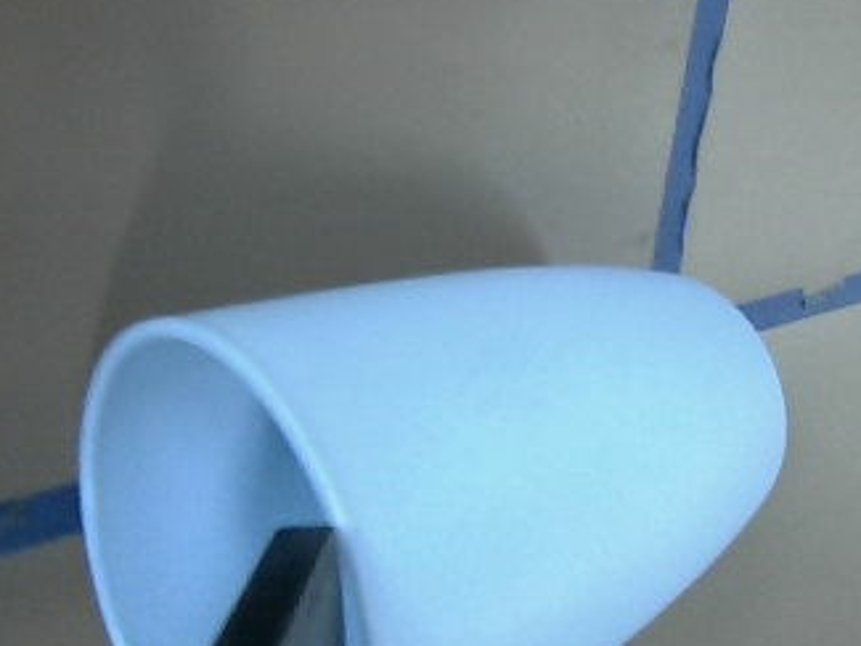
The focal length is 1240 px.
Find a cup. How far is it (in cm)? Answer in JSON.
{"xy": [531, 454], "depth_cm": 17.1}
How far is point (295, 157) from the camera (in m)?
0.200
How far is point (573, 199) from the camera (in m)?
0.243
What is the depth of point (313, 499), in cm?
20.2
